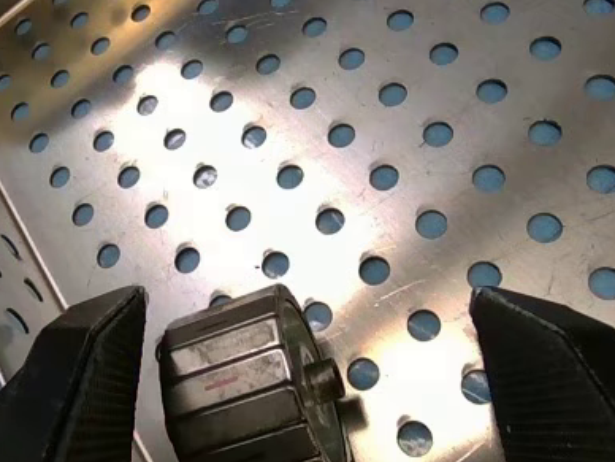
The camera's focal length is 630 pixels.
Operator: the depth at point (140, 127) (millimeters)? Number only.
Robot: 159
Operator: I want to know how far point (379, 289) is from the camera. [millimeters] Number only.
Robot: 130
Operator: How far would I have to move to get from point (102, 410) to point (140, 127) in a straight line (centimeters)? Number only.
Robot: 10.0
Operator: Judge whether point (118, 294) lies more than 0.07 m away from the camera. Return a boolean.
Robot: True
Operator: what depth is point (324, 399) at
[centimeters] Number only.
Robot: 10.6
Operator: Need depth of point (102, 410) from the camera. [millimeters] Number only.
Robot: 74
